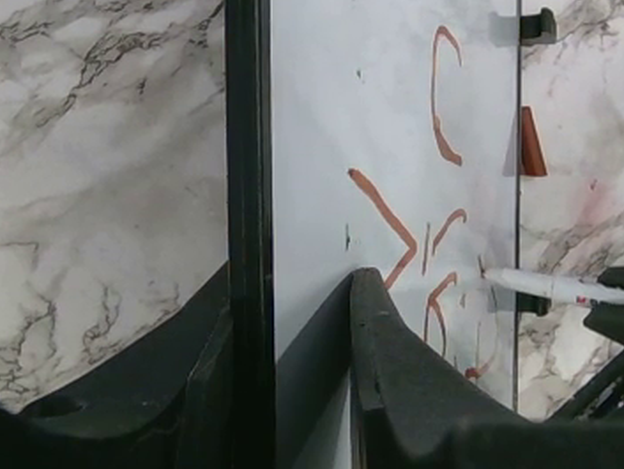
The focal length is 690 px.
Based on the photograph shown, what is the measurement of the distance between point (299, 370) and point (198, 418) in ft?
0.12

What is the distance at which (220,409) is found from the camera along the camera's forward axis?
0.339 ft

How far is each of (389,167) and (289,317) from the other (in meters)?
0.07

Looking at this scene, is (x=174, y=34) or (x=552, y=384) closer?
(x=174, y=34)

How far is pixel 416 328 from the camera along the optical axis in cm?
19.6

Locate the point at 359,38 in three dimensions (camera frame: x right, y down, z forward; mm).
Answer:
(10, -43, 149)

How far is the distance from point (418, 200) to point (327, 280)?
71mm

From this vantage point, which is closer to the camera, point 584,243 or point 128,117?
point 128,117

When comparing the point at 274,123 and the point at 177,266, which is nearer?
the point at 274,123

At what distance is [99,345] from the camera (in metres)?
0.31

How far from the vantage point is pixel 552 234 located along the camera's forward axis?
413 mm

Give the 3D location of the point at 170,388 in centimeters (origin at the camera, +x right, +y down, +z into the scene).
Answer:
(-1.7, 1.8, 8.4)

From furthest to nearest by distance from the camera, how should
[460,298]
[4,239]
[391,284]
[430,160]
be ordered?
[4,239], [460,298], [430,160], [391,284]

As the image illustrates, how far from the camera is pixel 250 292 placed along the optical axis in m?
0.11

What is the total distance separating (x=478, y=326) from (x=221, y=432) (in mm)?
199

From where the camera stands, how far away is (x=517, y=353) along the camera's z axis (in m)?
0.40

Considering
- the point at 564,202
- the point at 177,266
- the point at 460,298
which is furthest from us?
the point at 564,202

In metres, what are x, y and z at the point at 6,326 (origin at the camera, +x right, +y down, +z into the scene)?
(-0.130, 0.039, 0.298)

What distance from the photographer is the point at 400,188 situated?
0.18 meters

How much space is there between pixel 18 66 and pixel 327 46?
0.674 feet

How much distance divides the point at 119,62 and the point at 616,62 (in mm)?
300

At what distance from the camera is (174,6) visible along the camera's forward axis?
1.019 ft

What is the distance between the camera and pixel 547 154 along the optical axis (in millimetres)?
407
